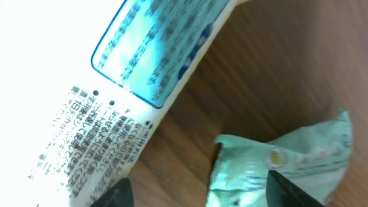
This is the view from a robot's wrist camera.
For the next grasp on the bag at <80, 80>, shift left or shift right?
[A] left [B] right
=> A
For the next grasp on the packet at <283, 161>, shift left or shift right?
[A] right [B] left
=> A
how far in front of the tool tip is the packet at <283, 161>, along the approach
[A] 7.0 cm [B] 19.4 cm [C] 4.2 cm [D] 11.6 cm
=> C
